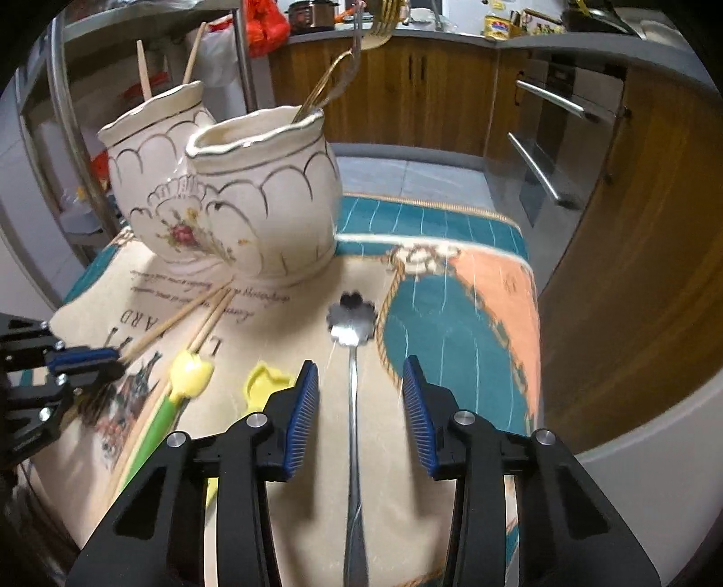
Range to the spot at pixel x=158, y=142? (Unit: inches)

Somewhere near 4 in.

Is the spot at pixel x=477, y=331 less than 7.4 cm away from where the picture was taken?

No

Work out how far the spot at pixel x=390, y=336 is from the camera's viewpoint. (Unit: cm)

Approximately 15 cm.

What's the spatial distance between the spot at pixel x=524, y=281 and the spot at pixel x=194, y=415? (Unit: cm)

Estimated: 22 cm.

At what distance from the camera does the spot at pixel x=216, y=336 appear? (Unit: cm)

Approximately 15 cm.

